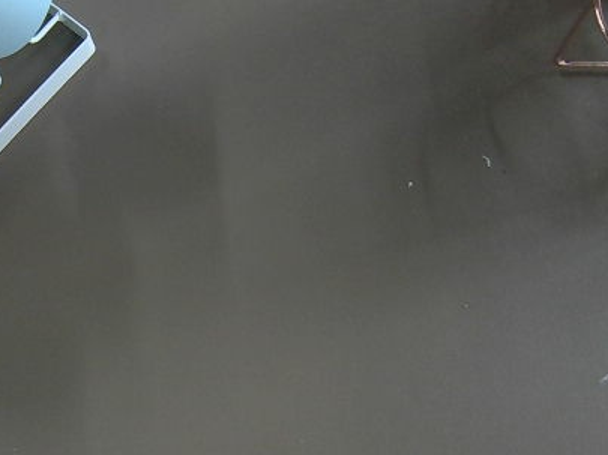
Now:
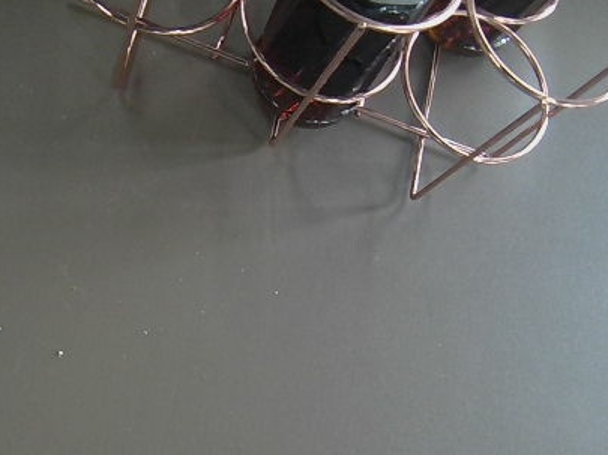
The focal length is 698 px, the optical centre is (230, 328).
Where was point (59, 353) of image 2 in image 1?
out of view
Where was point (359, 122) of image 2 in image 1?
out of view
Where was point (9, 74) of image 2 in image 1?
[537, 152]
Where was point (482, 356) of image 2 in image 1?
out of view
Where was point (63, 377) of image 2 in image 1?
out of view
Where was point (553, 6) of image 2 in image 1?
out of view
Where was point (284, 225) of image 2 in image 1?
out of view
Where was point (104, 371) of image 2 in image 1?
out of view
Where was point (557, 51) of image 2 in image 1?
out of view
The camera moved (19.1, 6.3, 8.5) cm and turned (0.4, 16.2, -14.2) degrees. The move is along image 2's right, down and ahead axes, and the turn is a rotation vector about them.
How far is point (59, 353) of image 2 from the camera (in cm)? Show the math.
In image 1: out of view, so can't triangulate
Depth ≈ 33.8 cm
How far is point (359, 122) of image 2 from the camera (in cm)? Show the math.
In image 1: out of view, so can't triangulate
Depth ≈ 41.1 cm
